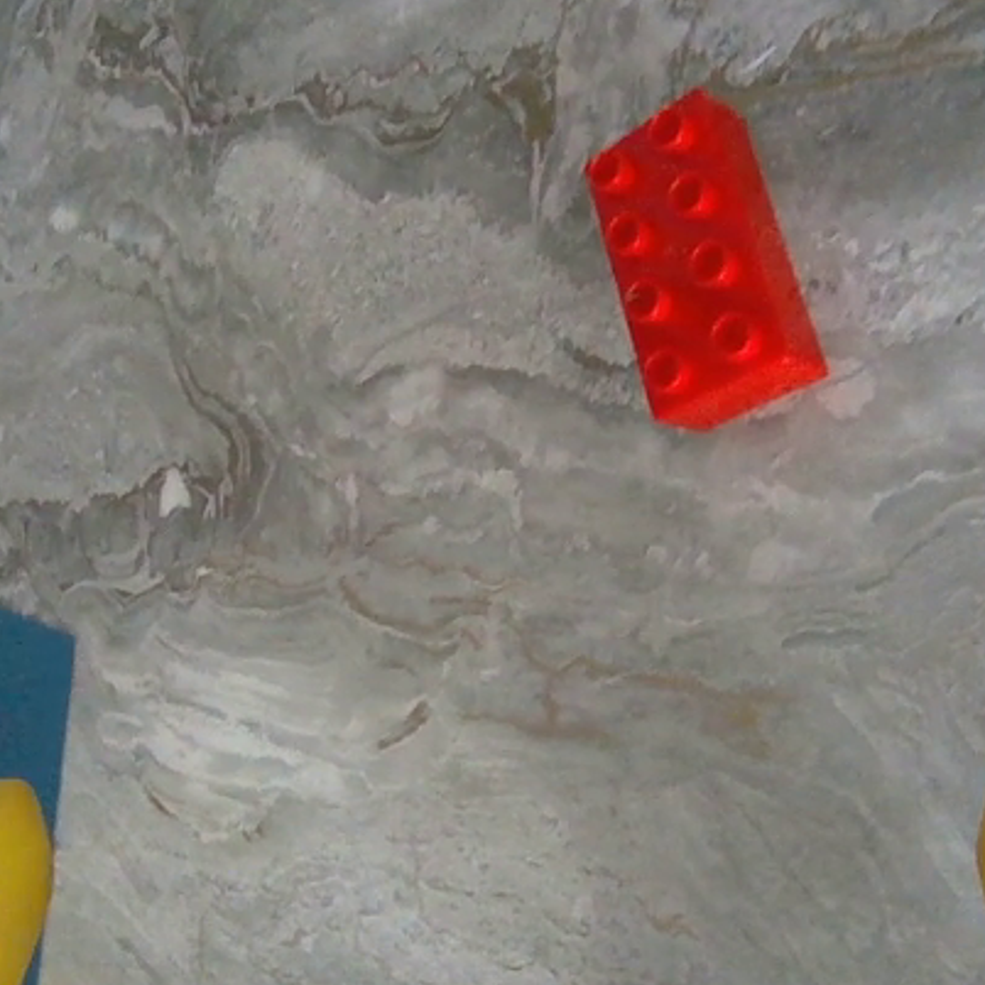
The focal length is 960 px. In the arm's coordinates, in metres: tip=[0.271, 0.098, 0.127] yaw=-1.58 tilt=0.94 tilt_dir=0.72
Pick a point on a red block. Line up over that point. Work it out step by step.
Red block: pixel (704, 265)
Going straight down, the gripper lands at: (926, 738)
Offset right in the picture ~ -0.024 m
Offset up in the picture ~ 0.092 m
Picture right, in the arm's axes = (cos(yaw), sin(yaw)) = (cos(-1.58), sin(-1.58)) = (-0.009, -1.000)
Picture up, in the arm's axes = (-sin(yaw), cos(yaw)) = (1.000, -0.009)
Move = offset right * picture right + offset up * picture up = -0.024 * (-0.009, -1.000) + 0.092 * (1.000, -0.009) = (0.092, 0.023) m
Goal = tip + move = (0.271, 0.098) + (0.092, 0.023) = (0.363, 0.121) m
Length of the move = sqrt(0.092**2 + 0.023**2) = 0.095 m
Lined up to begin with (within 0.02 m)? 0.095 >= 0.02, so no
